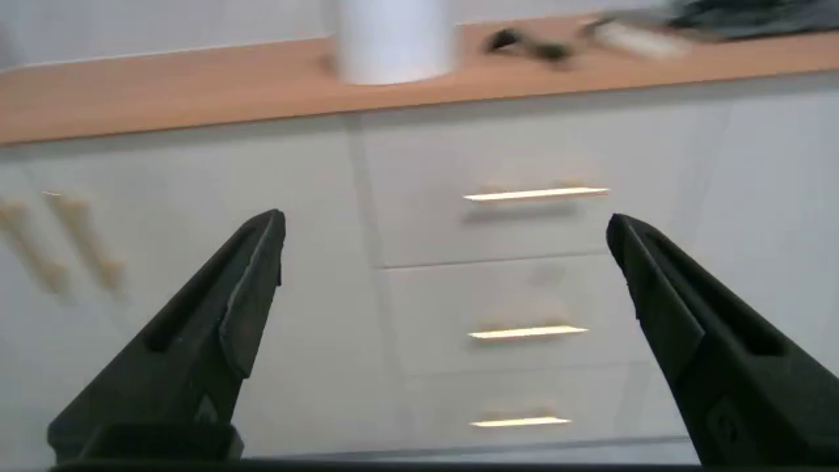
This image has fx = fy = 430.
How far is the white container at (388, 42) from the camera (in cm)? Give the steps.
Physical size ≈ 12.7 cm
Endpoints: (337, 42), (455, 42)
Size in pixels = 455 - 337 = 118 px
Distance from the camera = focal length · physical size / size in pixels = 430 · 12.7 / 118 = 46.3 cm
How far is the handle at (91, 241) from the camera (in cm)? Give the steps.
Physical size ≈ 13.1 cm
Endpoints: (63, 195), (117, 284)
Size in pixels = √((117 - 63)² + (284 - 195)²) = 104 px
Distance from the camera = focal length · physical size / size in pixels = 430 · 13.1 / 104 = 54.2 cm
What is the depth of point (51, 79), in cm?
73.2
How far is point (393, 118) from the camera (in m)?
0.464
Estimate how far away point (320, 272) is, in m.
0.574
